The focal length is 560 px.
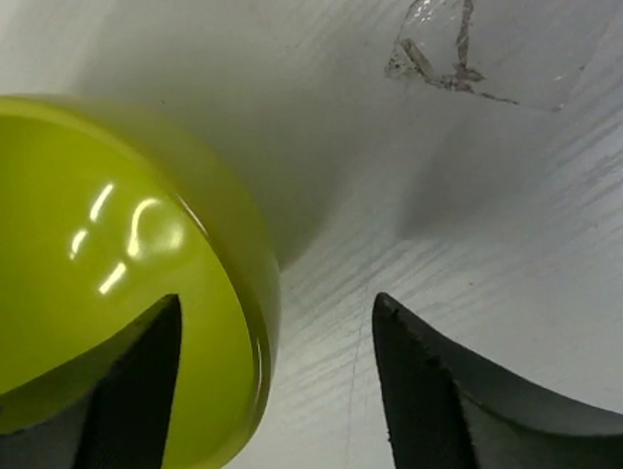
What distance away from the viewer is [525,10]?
0.131m

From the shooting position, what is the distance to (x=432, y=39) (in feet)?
0.456

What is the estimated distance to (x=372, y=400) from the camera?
0.640 ft

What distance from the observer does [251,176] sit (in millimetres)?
169

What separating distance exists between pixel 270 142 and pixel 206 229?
6.1cm

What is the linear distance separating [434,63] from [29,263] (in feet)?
0.438

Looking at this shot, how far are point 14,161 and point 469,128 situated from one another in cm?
12.5

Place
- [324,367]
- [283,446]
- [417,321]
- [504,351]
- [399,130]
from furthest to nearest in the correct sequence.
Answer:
[283,446], [324,367], [504,351], [399,130], [417,321]

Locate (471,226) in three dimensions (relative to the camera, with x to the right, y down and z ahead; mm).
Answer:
(45, -2, 158)

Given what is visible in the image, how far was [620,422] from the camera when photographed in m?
0.068

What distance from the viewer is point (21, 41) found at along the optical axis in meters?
0.171

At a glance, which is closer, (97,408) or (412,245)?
(97,408)

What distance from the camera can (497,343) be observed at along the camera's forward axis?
17.2cm

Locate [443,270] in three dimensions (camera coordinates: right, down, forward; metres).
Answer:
(0.039, 0.011, 0.166)

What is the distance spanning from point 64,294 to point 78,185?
3.7 cm

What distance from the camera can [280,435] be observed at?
0.216 metres

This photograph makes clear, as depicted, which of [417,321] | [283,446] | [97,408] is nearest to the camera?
[97,408]

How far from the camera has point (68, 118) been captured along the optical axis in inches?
4.35

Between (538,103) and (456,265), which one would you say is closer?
(538,103)

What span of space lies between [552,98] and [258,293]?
8.5 centimetres

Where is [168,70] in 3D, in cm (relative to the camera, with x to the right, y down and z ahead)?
(-4.2, -4.8, 16.2)

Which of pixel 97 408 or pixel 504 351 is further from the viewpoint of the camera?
pixel 504 351

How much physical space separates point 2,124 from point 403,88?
101 mm
